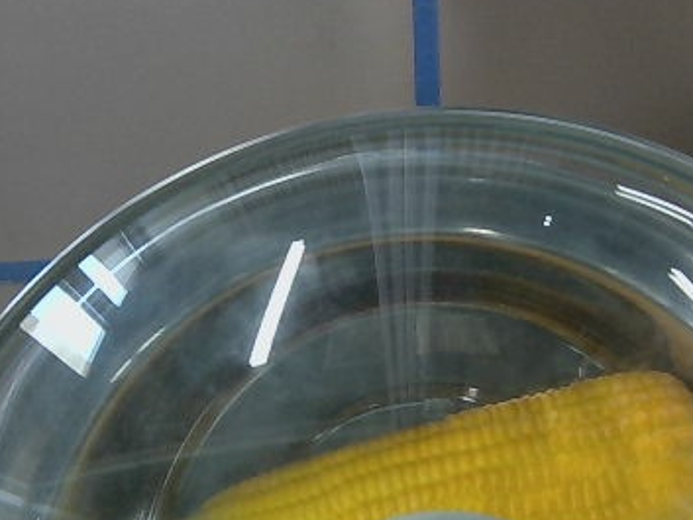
Operator: Compare the depth of the spot at pixel column 114, row 0 and the spot at pixel column 631, row 144; which is closer to the camera?
A) the spot at pixel column 631, row 144
B) the spot at pixel column 114, row 0
Robot: A
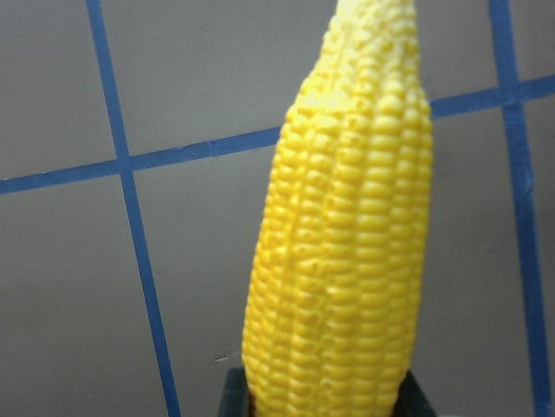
Operator: Compare the depth of the spot at pixel column 107, row 412 and the spot at pixel column 372, row 374; which is closer to the camera?
A) the spot at pixel column 372, row 374
B) the spot at pixel column 107, row 412
Robot: A
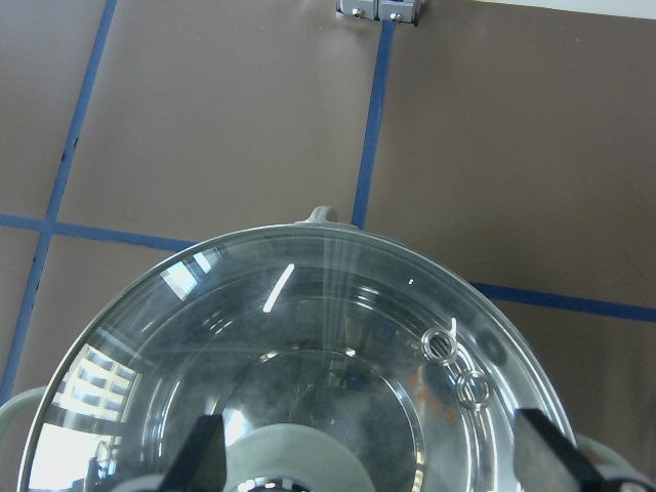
Operator: Compare the depth of the spot at pixel column 178, row 161 and the spot at pixel column 64, row 440; which is closer to the camera?
A) the spot at pixel column 178, row 161
B) the spot at pixel column 64, row 440
Robot: B
